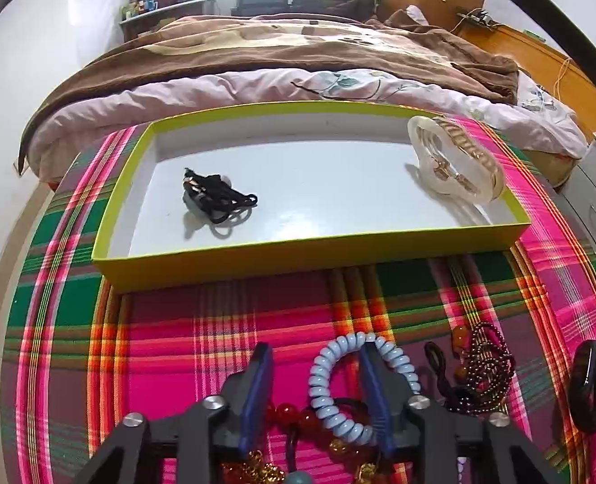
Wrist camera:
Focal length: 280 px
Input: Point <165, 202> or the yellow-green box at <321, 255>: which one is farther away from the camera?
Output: point <165, 202>
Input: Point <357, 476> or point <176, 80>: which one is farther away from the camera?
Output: point <176, 80>
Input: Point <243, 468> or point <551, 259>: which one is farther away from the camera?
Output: point <551, 259>
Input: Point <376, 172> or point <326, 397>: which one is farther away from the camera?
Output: point <376, 172>
